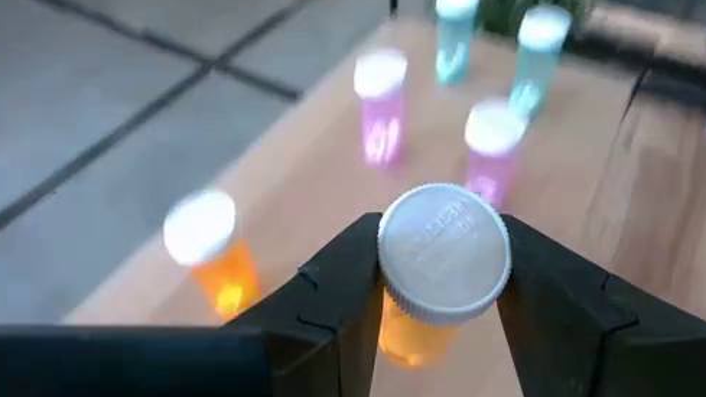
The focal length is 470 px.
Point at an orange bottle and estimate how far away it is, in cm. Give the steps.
Location: (421, 289)
Edges: (386, 276), (507, 276)
Span in pixels = 507 - 386 = 121 px
Actual span ≈ 2.3 cm
Distance from the camera = focal length * actual span / span in pixels = 470 * 2.3 / 121 = 8.9 cm
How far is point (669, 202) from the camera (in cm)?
44.1
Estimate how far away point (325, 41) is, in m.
2.139
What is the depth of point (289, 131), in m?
0.297
